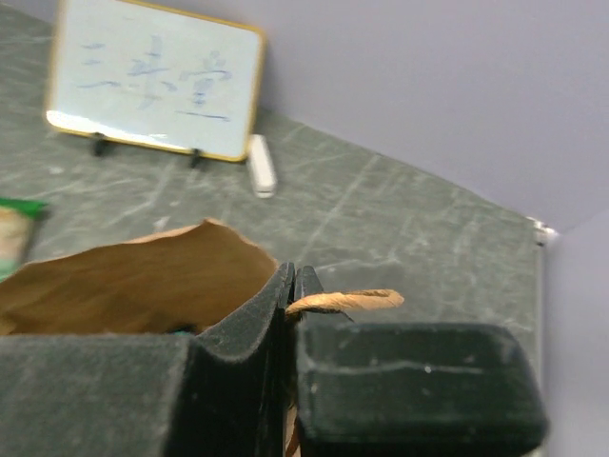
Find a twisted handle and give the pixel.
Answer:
(347,301)

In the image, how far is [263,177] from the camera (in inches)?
22.73

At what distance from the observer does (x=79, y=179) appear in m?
0.555

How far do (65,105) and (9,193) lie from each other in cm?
15.0

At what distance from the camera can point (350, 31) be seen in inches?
21.03

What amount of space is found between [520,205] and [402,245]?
0.257 meters

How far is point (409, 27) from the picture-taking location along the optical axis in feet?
1.643

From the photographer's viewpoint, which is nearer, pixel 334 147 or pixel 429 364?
pixel 429 364

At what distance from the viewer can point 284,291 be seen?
0.116 meters

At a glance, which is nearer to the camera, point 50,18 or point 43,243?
point 43,243

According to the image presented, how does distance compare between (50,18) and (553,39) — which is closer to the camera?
(553,39)

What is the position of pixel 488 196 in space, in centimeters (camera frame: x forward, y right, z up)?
(69.9, 33.2, 5.5)

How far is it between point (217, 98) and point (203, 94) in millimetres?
22

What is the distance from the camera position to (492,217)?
68.5 centimetres

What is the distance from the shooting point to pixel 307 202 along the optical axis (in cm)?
61.8

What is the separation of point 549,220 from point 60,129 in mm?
845

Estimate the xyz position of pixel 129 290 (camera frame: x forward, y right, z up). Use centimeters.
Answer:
(36.2, -17.7, -6.3)

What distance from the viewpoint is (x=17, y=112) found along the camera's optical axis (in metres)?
0.586
